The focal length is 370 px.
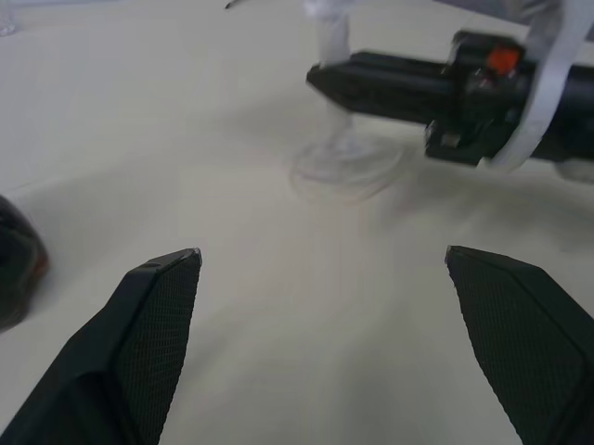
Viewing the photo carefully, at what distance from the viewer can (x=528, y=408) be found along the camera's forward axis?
69 mm

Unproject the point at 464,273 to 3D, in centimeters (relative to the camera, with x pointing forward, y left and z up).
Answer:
(9.4, -4.4, -1.2)

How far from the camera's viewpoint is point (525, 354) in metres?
0.070

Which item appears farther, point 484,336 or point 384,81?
point 384,81

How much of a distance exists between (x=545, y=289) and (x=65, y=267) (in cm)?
19.3

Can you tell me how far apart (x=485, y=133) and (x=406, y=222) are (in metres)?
0.070

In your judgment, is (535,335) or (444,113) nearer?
(535,335)

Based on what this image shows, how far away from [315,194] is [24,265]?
0.505ft

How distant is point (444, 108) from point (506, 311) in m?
0.119

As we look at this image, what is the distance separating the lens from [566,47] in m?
0.141

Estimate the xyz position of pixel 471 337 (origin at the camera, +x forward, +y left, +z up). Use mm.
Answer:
(90, -44, -28)

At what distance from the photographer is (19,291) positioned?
0.150m

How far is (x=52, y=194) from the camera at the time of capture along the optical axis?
0.703ft

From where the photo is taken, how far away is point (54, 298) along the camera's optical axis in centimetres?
16.5

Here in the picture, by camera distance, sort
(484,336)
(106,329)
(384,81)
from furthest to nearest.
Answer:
1. (384,81)
2. (484,336)
3. (106,329)

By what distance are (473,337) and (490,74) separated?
0.118m

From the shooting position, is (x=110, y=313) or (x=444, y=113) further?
(x=444, y=113)

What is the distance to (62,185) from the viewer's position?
22.0 centimetres

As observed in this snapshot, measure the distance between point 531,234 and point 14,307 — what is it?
0.268 metres

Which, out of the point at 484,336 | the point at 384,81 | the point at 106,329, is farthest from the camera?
the point at 384,81

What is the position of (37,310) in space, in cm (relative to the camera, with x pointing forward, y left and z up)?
(16.1, 11.4, -3.7)

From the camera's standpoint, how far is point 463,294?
0.310 feet

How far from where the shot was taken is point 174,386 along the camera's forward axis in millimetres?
81
